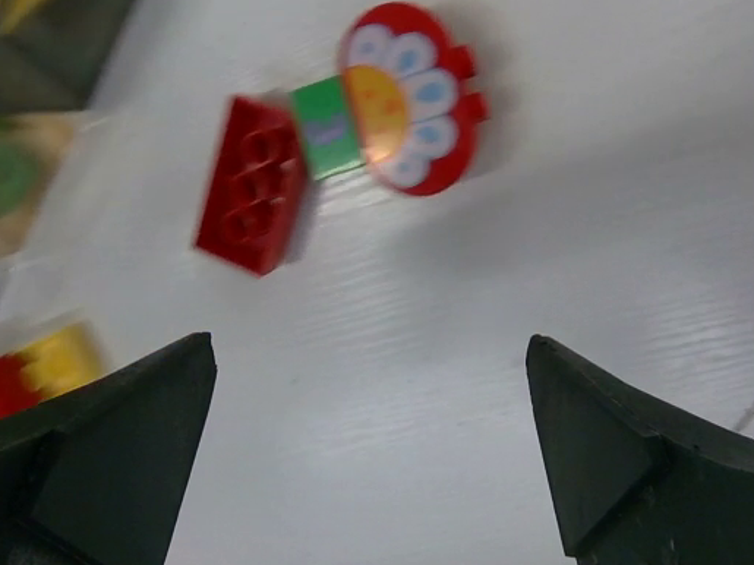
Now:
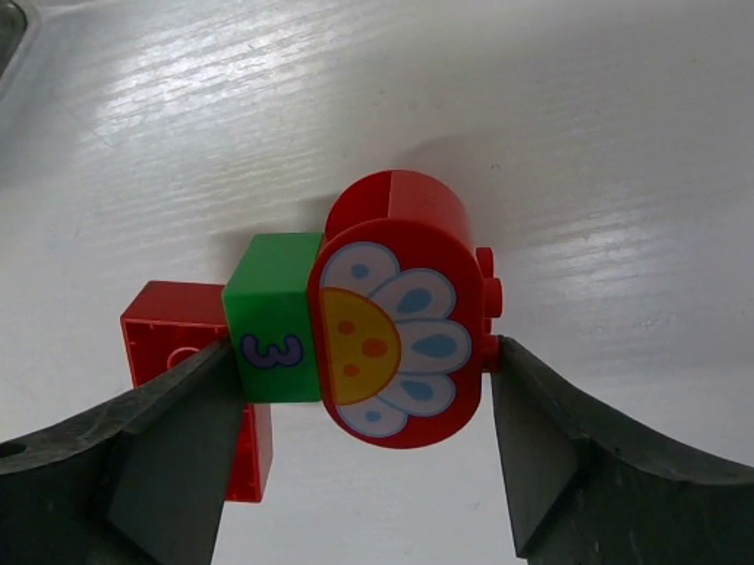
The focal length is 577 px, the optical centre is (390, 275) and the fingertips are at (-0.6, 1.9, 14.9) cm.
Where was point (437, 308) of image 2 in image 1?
[424, 61]
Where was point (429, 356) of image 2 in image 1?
[428, 102]
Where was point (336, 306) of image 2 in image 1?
[359, 79]
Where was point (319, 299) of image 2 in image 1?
[348, 76]
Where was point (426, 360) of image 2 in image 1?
[427, 106]
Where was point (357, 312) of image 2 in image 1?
[374, 80]
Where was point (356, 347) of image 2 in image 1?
[378, 109]
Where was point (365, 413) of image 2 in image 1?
[396, 166]
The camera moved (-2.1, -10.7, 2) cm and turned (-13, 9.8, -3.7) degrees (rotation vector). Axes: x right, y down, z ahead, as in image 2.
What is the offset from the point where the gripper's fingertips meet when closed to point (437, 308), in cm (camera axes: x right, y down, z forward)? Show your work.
Same point in image 1: (424, 61)
Lens distortion: small
With the camera's turn undone = (424, 61) rotated by (13, -9.8, 3.7) degrees = (343, -106)
Shift in y = -106 − 308 = -414 px
Pixels from centre = -106 − 275 = -381 px
Depth = (focal length × move down − pixels from centre × move ahead) / shift = (577 × (-10.7) − (-381) × 2) / (-414) = (-6173.9 − (-762)) / (-414) = -5411.9 / (-414) = 13.1 cm
Right of the camera = (x − centre x) × depth / focal length = (437 − 390) × 13.1 / 577 = 1.1 cm
Down from the camera = (y − centre y) × depth / focal length = (308 − 275) × 13.1 / 577 = 0.7 cm
Offset = (right, down, depth) − fingertips = (1.1, 0.7, 13.1) − (-0.6, 1.9, 14.9) = (1.7, -1.2, -1.8) cm
If I closed now, would that point be between the fingertips? no
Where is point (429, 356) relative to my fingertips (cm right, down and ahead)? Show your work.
Same point in image 1: (428, 102)
Lens distortion: small
With the camera's turn undone = (428, 102) rotated by (13, -9.8, 3.7) degrees = (344, -55)
Shift in y = -55 − 356 = -411 px
Pixels from centre = -55 − 275 = -330 px
Depth = (focal length × move down − pixels from centre × move ahead) / shift = (577 × (-10.7) − (-330) × 2) / (-411) = (-6173.9 − (-660)) / (-411) = -5513.9 / (-411) = 13.4 cm
Right of the camera = (x − centre x) × depth / focal length = (429 − 390) × 13.4 / 577 = 0.9 cm
Down from the camera = (y − centre y) × depth / focal length = (356 − 275) × 13.4 / 577 = 1.9 cm
Offset = (right, down, depth) − fingertips = (0.9, 1.9, 13.4) − (-0.6, 1.9, 14.9) = (1.5, 0.0, -1.5) cm
If I closed now, would that point be between the fingertips? maybe
